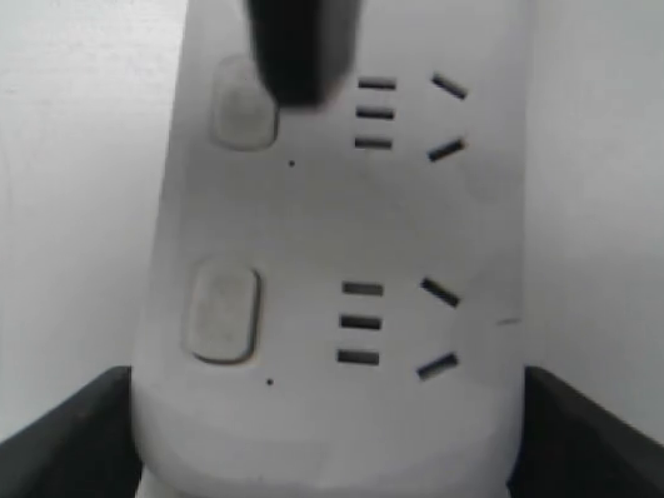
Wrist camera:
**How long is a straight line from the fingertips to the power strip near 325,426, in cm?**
1.8 centimeters

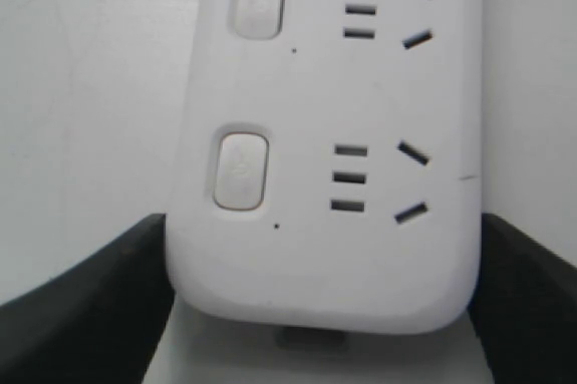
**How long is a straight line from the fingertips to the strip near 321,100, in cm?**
4.1 centimeters

